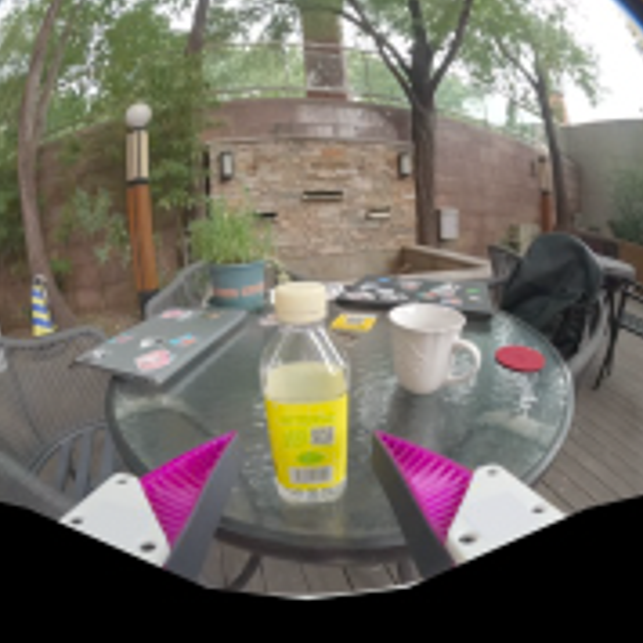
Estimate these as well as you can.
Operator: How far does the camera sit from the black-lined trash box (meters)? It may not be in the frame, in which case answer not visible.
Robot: not visible
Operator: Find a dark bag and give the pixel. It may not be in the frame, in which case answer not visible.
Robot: [554, 290]
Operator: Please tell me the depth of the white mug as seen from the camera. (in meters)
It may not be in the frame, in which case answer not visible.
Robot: 0.40
